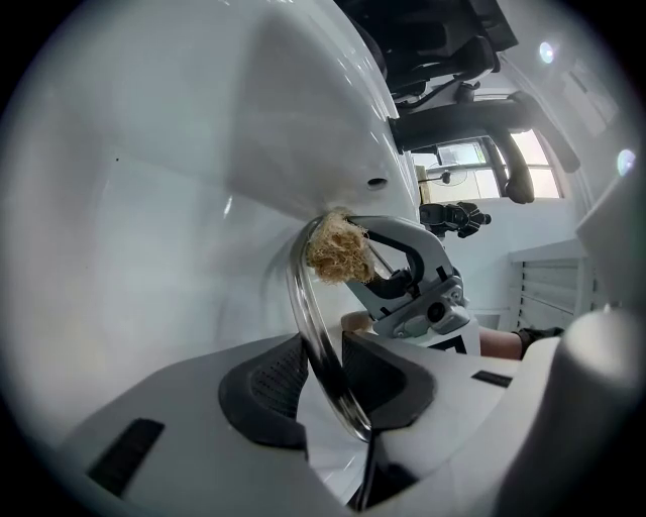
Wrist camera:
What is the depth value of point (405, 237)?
approx. 0.130 meters

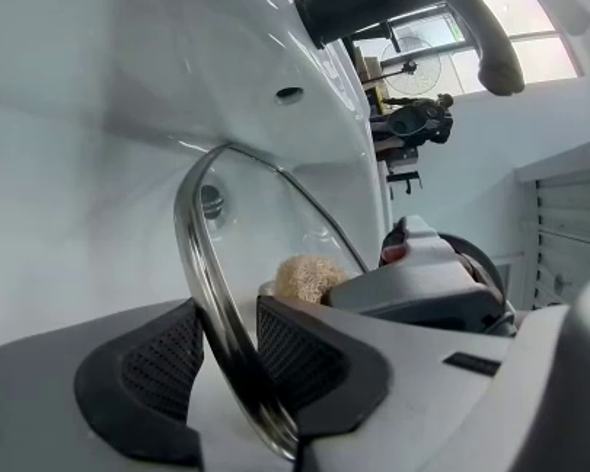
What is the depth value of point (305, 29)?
approx. 0.121 meters

